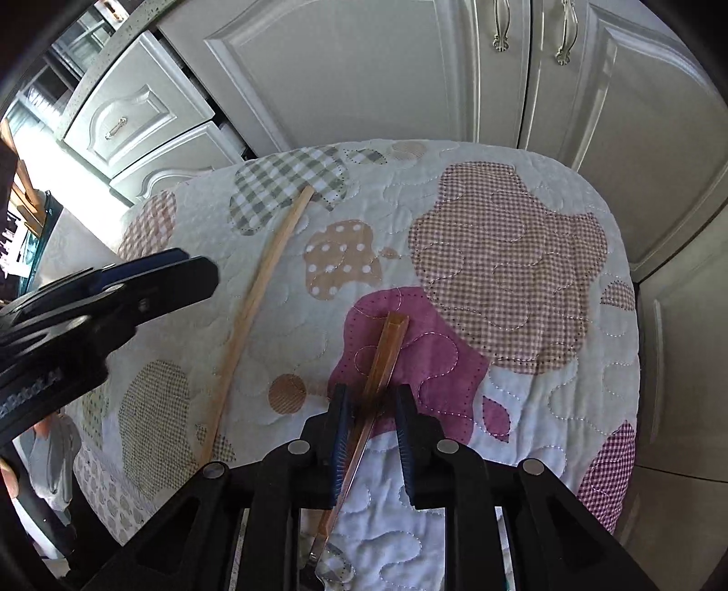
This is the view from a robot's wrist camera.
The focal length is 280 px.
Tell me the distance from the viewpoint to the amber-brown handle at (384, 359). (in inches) 5.1 inches
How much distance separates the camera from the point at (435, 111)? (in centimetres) 28.5 centimetres
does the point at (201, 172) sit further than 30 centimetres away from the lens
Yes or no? Yes
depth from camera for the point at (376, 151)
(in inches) 6.7 inches
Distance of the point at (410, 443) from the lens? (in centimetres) 8.1 centimetres
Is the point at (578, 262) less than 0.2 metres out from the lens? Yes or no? Yes
